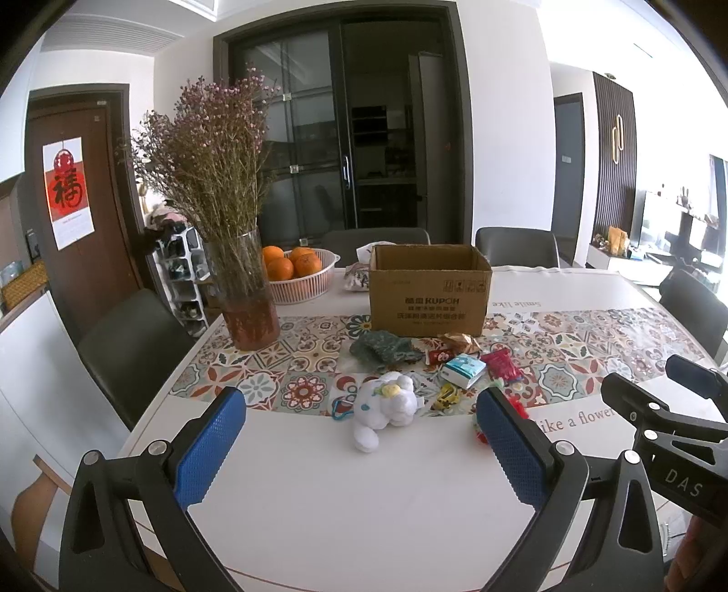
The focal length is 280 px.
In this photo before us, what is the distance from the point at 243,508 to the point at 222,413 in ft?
1.005

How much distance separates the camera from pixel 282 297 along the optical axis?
2.378 feet

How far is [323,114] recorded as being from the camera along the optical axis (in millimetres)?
1416

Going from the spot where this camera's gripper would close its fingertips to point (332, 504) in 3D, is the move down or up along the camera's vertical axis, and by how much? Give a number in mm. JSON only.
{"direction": "down", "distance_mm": 208}

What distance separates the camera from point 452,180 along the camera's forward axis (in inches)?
65.38

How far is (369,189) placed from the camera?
1828mm

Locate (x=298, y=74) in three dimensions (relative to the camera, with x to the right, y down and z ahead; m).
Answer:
(-0.395, -1.491, 1.270)

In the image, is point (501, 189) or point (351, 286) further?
point (501, 189)

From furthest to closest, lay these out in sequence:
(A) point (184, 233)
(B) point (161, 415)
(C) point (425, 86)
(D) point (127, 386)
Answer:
(A) point (184, 233), (C) point (425, 86), (D) point (127, 386), (B) point (161, 415)

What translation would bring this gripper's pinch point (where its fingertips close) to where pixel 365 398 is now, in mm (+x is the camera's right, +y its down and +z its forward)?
(7, 90, 251)

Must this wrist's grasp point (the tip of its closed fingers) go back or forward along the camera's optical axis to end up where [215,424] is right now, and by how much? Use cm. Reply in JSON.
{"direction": "back", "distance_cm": 4.6}

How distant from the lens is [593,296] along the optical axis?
0.651m

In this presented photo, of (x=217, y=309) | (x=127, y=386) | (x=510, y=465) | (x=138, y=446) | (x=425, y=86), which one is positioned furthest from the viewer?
(x=217, y=309)

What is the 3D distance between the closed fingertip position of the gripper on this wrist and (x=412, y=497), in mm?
262

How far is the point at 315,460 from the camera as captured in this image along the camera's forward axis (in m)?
0.347

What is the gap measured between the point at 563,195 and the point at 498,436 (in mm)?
3919

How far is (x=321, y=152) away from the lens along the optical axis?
155.3 cm

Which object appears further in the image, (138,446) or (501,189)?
(501,189)

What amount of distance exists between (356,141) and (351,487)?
6.363ft

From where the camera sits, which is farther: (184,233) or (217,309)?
(217,309)

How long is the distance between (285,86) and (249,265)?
1588mm

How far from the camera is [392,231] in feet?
2.957

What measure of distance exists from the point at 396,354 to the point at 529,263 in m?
0.750

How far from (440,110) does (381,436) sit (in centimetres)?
187.8

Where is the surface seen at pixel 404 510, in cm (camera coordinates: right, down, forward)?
(5.3, 24.4, 27.3)

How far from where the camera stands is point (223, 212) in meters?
0.426

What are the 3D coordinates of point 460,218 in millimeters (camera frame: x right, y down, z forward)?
(642, -586, 1661)
